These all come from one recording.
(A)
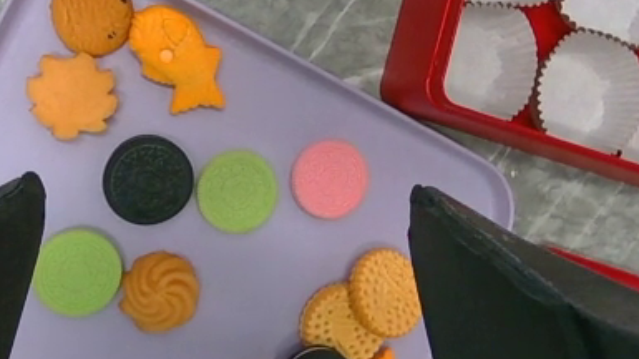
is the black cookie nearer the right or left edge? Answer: Left
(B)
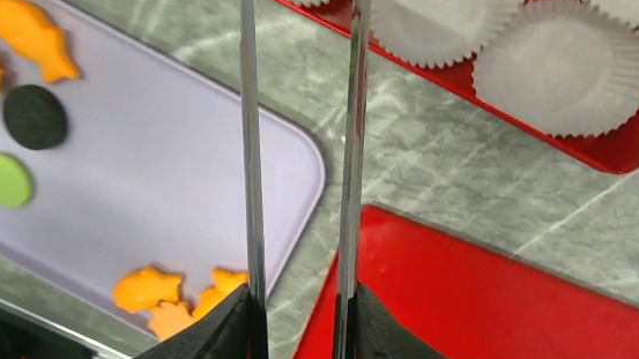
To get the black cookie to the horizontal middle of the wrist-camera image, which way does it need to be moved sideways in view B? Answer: Right
